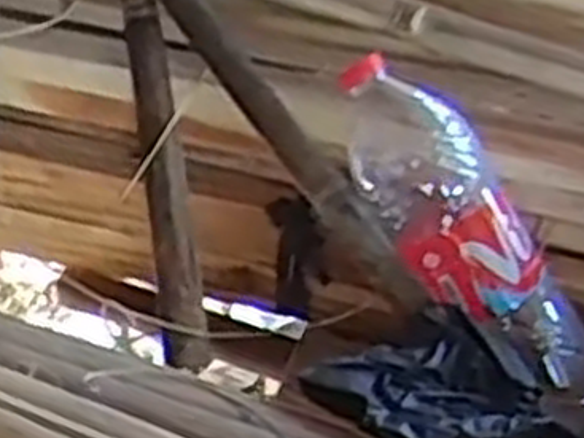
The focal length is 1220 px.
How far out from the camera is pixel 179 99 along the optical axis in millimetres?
907

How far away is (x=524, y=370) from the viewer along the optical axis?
0.812m

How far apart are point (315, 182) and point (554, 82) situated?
0.188 metres

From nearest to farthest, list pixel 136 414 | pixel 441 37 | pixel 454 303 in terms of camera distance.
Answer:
pixel 136 414 < pixel 454 303 < pixel 441 37

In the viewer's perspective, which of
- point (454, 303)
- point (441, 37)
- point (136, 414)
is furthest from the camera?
point (441, 37)

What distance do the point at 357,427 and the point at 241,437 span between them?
0.233ft

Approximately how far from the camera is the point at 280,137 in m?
0.906

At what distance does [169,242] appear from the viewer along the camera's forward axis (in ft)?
2.768

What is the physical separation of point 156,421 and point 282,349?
0.243m

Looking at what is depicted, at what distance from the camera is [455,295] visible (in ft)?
2.690

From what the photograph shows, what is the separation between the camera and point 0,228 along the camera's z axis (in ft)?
3.314

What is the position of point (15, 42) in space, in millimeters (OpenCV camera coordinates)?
(-214, -137, 938)

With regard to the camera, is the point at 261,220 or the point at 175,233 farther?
the point at 261,220

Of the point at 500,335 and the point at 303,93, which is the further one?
the point at 303,93

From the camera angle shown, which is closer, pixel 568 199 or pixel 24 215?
pixel 568 199

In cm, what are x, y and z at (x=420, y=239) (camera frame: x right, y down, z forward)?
(8.7, 1.4, 82.7)

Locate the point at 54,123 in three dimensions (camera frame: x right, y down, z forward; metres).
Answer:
(-0.190, -0.076, 0.970)

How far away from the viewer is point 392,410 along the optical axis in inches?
29.57

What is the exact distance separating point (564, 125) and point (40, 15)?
1.410ft

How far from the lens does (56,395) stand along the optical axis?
0.743m

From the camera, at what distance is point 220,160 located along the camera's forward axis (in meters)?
0.962

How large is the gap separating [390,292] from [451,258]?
4.8 cm

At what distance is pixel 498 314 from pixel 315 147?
0.183m
